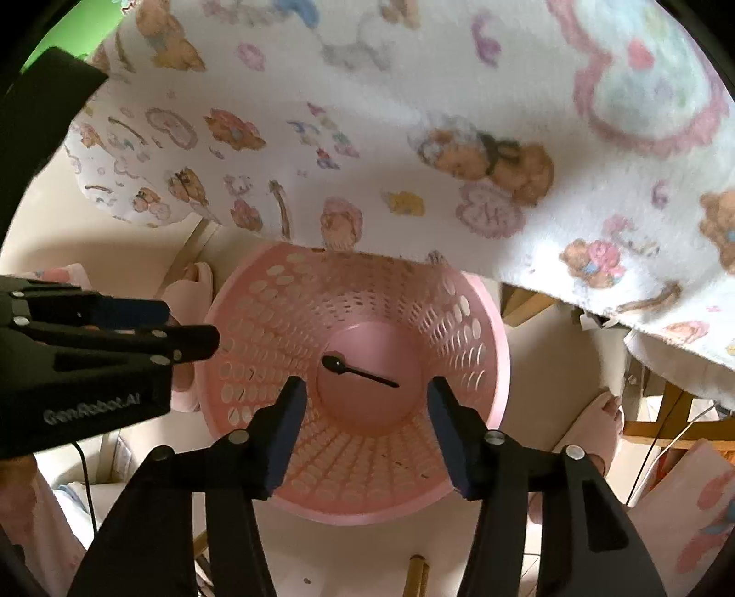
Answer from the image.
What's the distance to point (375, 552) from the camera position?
roughly 324 millimetres
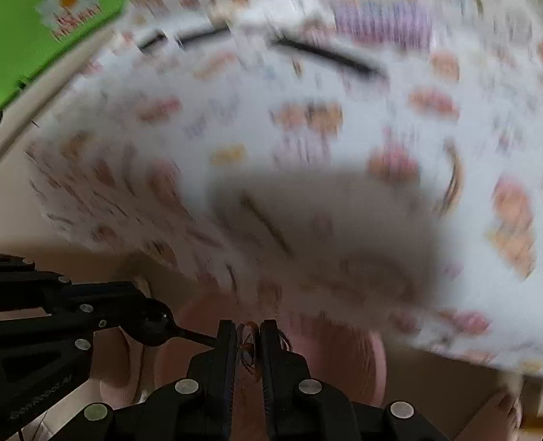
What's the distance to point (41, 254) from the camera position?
roughly 401 millimetres
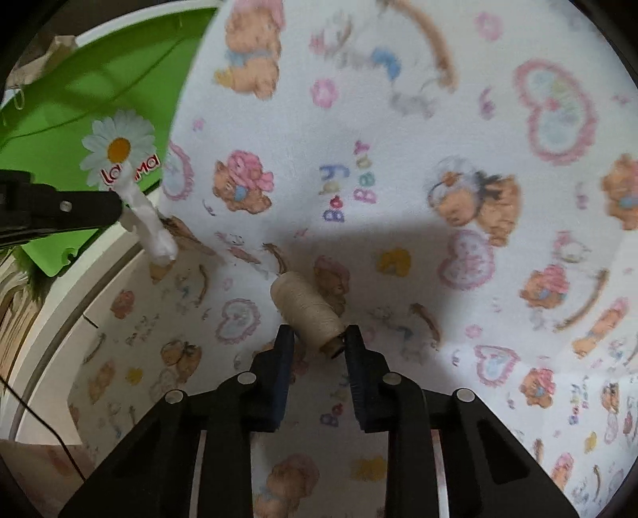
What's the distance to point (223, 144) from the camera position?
roughly 88 millimetres
